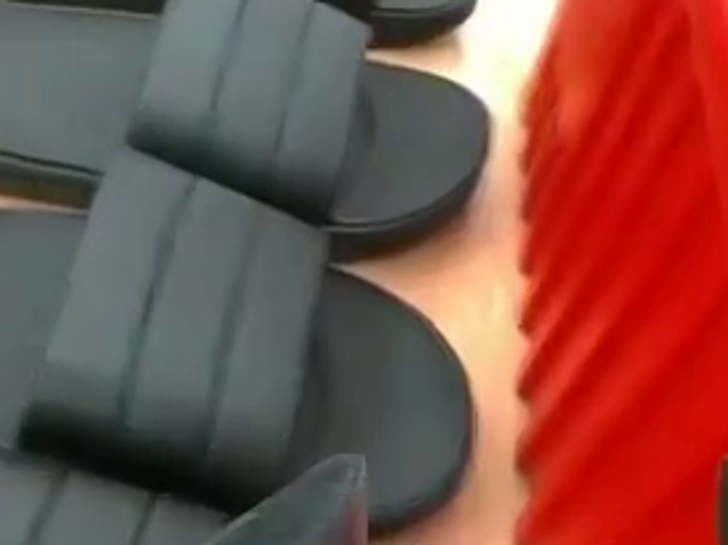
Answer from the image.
- So how far away from us is point (619, 92) in this picture?
- 254 mm
- Seen from the camera, which is farther off, point (151, 506) or point (530, 92)?
- point (530, 92)
- Give me the direct distance from point (261, 140) to point (619, 92).
- 131 mm
- Estimate the camera's range to point (261, 140).
- 323 mm
- Work out how far point (353, 479) is from the camera's viewpoint.
- 96 mm
- which of point (57, 232) and point (600, 543) does the camera see from farther away
- point (57, 232)
- How far is point (151, 506) to point (353, 479)?
- 160 mm
- How distant is point (600, 543) from point (57, 232)?
- 208 mm
